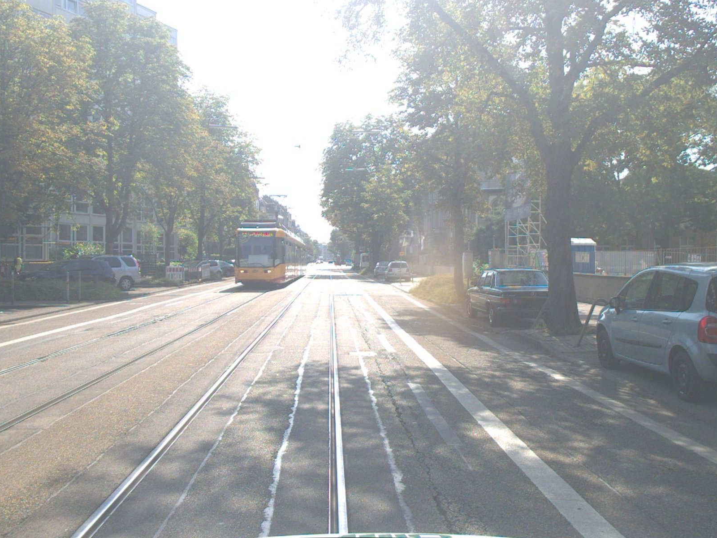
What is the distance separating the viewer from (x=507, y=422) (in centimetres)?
698

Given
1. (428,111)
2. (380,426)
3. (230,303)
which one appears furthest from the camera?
(428,111)

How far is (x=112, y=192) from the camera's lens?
127 feet

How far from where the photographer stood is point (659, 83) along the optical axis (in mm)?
13799

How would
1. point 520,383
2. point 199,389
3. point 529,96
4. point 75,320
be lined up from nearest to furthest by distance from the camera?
point 199,389 → point 520,383 → point 529,96 → point 75,320

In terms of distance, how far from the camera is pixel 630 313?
405 inches

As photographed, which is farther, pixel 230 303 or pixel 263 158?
pixel 263 158

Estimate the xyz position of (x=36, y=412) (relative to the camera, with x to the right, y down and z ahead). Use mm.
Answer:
(-3202, 1357, 7199)

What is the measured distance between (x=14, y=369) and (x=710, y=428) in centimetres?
857

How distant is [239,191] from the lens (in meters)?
66.5

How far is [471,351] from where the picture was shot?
12.4 meters

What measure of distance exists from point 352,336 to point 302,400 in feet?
20.5

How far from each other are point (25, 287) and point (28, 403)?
19727 millimetres

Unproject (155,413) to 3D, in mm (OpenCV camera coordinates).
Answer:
(-1993, 1351, 7113)

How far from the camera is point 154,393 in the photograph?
810 cm

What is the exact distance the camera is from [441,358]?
11322 mm

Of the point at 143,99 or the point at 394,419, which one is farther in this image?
the point at 143,99

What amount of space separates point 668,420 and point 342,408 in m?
3.39

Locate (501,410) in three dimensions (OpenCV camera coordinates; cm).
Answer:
(149, 141, 754)

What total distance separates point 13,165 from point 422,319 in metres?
14.1

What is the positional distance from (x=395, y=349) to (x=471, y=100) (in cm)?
893

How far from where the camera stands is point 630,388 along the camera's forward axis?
31.2 ft
